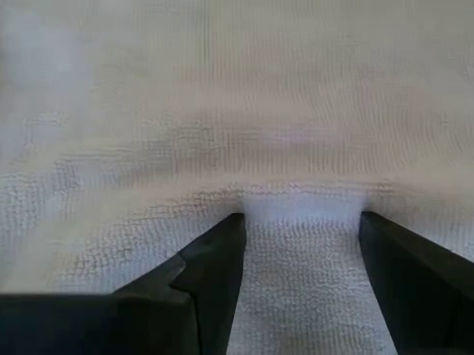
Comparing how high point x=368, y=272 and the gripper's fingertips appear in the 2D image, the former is lower.
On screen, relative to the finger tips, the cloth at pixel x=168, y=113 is higher.
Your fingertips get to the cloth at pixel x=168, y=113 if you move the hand 0.048 m to the left, 0.037 m up and 0.021 m forward.
